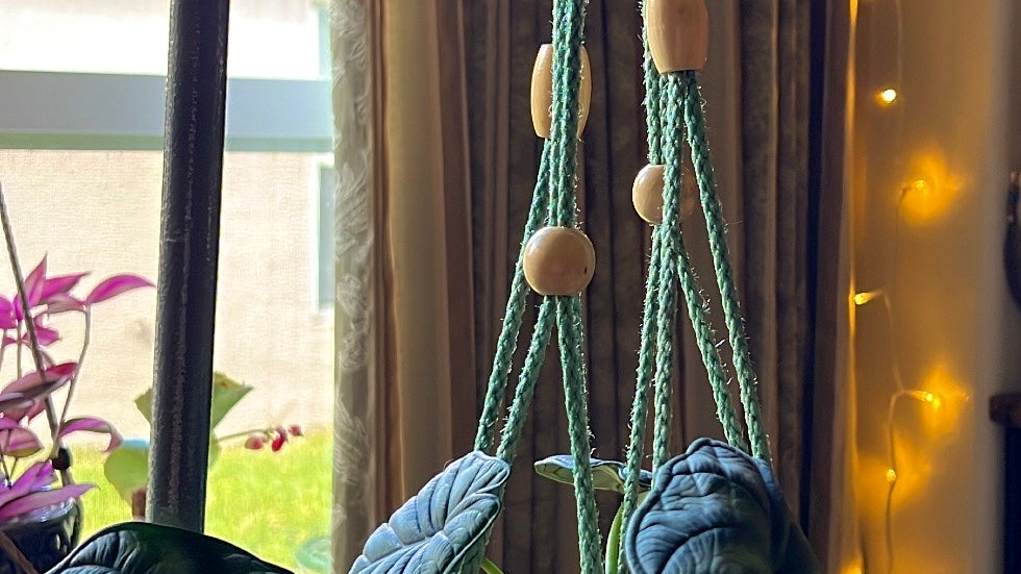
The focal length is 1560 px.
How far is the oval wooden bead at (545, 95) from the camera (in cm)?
66.4
